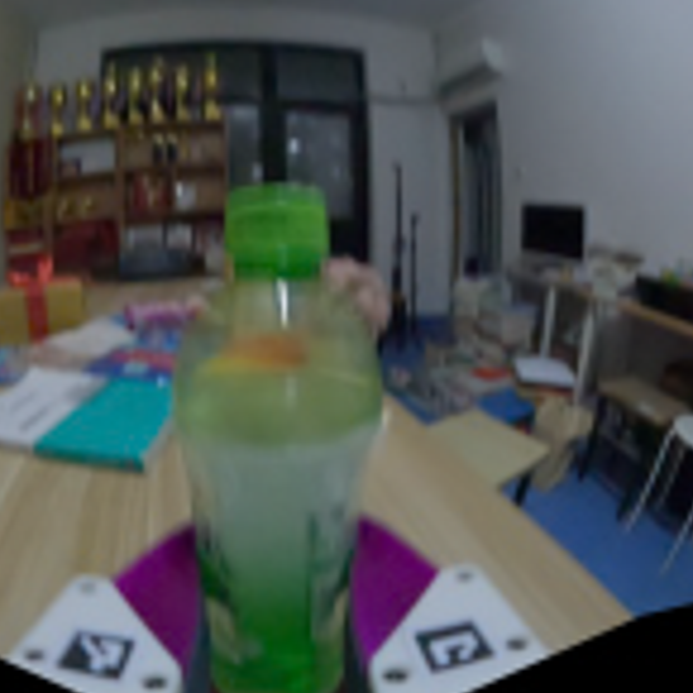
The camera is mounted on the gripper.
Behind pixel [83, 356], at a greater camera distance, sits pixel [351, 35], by 2.33 metres.
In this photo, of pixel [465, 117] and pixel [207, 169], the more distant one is pixel [465, 117].
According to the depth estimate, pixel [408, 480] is 0.35 metres from the camera.
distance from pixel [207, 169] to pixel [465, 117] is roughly 2.25 metres
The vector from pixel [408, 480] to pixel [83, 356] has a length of 0.51 metres.
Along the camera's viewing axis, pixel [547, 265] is 2.50 metres out.
